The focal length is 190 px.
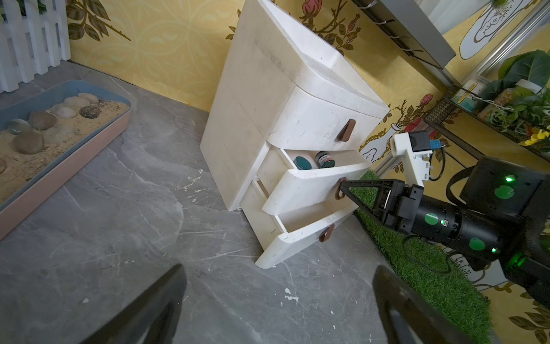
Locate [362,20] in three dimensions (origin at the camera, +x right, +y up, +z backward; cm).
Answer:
(22.7, 36.4, -50.9)

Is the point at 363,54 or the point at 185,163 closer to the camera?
the point at 185,163

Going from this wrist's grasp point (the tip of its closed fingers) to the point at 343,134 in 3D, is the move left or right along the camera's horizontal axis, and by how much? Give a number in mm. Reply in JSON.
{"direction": "right", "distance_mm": 108}

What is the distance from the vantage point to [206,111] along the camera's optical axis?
1.750 ft

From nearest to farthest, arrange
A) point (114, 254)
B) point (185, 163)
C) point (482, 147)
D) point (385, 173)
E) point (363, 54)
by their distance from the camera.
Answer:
1. point (114, 254)
2. point (185, 163)
3. point (363, 54)
4. point (482, 147)
5. point (385, 173)

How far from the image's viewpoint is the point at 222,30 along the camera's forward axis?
45.0cm

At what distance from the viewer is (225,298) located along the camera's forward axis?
0.247 m

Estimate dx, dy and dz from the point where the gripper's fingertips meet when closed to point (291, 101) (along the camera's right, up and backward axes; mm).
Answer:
(17, 122, -128)

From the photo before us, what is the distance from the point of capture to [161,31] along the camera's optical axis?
1.399ft

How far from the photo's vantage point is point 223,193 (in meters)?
0.349

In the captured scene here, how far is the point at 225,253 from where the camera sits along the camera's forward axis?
0.944 ft

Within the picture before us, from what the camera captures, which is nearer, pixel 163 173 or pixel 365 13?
pixel 163 173

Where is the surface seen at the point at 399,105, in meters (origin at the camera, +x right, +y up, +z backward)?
(0.457, 0.214, -0.717)

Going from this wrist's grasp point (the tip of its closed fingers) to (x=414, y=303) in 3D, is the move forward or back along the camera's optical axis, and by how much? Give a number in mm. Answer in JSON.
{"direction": "back", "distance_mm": 28}

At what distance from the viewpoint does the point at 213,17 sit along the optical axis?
43.1 cm

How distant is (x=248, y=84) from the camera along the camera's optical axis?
0.278 metres

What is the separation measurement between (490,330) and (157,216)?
29.29 inches

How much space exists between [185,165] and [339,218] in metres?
0.303

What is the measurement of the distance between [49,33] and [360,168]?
0.610 metres

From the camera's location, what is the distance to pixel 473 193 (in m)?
0.263

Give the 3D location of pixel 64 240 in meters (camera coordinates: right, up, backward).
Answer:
(-0.233, -0.076, -0.211)

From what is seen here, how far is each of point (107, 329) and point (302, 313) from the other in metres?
0.283

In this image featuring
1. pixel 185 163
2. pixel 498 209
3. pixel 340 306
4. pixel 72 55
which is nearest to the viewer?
pixel 498 209

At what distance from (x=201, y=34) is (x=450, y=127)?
2.902 ft

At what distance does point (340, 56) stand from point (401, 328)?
19.31 inches

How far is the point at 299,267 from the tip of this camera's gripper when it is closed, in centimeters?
26.6

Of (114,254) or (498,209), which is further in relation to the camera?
(498,209)
